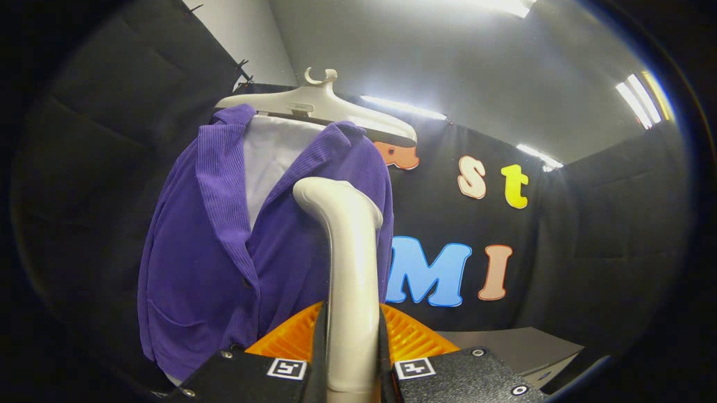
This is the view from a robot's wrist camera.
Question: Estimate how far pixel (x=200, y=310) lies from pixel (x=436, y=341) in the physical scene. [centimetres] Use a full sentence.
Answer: A straight line from pixel (x=436, y=341) to pixel (x=200, y=310) would be 29.1 centimetres long.

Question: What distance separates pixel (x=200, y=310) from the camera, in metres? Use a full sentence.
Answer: Measured from the camera, pixel (x=200, y=310) is 0.211 metres away.

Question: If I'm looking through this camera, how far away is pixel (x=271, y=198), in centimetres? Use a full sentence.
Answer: In this image, the depth of pixel (x=271, y=198) is roughly 26.0 centimetres.

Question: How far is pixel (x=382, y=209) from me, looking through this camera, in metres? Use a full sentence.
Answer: From the lens, pixel (x=382, y=209) is about 0.298 metres away.

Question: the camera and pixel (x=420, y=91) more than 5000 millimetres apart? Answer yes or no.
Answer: No

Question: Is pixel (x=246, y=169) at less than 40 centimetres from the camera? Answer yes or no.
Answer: Yes

